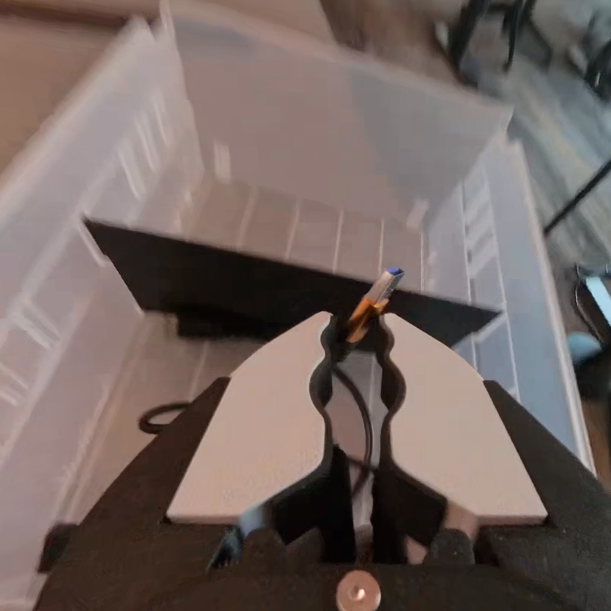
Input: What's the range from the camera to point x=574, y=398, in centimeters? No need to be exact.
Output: Roughly 12 cm.
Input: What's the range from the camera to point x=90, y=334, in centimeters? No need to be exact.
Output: Roughly 19 cm.
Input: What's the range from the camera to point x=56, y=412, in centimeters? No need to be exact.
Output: Roughly 17 cm.
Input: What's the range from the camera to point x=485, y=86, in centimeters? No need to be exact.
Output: Roughly 200 cm.
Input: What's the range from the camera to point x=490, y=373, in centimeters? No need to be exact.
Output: Roughly 17 cm.
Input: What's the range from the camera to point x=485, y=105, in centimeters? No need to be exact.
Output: Roughly 23 cm.
